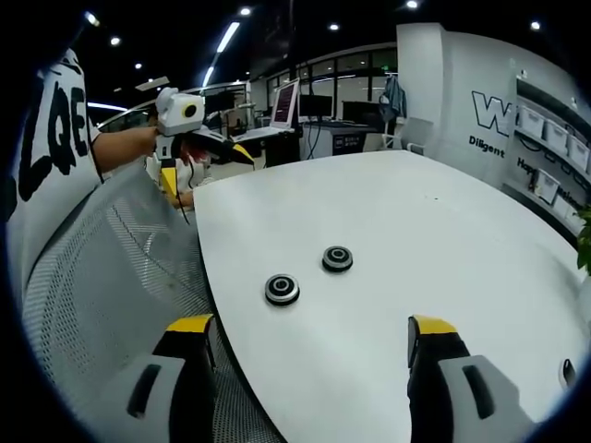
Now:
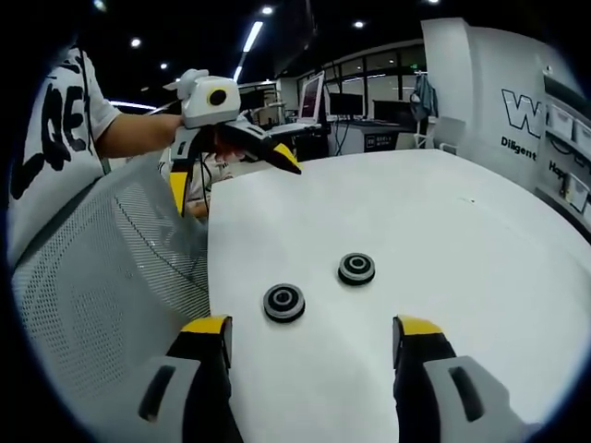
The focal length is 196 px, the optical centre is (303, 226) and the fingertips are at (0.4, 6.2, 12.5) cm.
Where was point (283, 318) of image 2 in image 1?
[282, 301]
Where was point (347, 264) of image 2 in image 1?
[329, 255]
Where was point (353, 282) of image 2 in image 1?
[335, 269]
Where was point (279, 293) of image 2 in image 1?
[277, 281]
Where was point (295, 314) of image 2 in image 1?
[293, 298]
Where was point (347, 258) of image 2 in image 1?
[329, 250]
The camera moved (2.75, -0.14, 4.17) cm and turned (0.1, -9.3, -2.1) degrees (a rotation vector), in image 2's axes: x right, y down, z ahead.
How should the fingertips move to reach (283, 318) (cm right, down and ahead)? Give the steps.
Same point in image 1: (282, 301)
Lens distortion: small
With the camera's turn undone = (282, 301) rotated by (-0.1, 9.3, 2.1) degrees = (311, 301)
Disparity in x = 311 - 283 = 28 px
Pixels from centre = 311 - 303 = 8 px
Depth = (focal length * move right - pixels from centre * move ahead) / disparity = (196 * 2.75 - 8 * 4.17) / 28 = (539 - 33.36) / 28 = 505.64 / 28 = 18.1 cm
Right of the camera ~ -2.1 cm
Down from the camera ~ 9.3 cm
From the fingertips = (right, down, depth) - fingertips = (-2.1, 9.3, 18.1) - (0.4, 6.2, 12.5) = (-2.5, 3.1, 5.6) cm
Would closing now pinch that exact spot? no
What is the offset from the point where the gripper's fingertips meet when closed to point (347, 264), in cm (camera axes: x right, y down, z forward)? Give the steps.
Same point in image 1: (329, 255)
Lens distortion: small
With the camera's turn undone = (329, 255) rotated by (-0.1, 9.3, 2.1) degrees = (361, 258)
Disparity in x = 361 - 347 = 14 px
Pixels from centre = 361 - 303 = 58 px
Depth = (focal length * move right - pixels from centre * move ahead) / disparity = (196 * 2.75 - 58 * 4.17) / 14 = (539 - 241.86) / 14 = 297.14 / 14 = 21.2 cm
Right of the camera ~ 4.9 cm
Down from the camera ~ 4.2 cm
From the fingertips = (right, down, depth) - fingertips = (4.9, 4.2, 21.2) - (0.4, 6.2, 12.5) = (4.5, -2.0, 8.7) cm
Would closing now pinch that exact spot? no
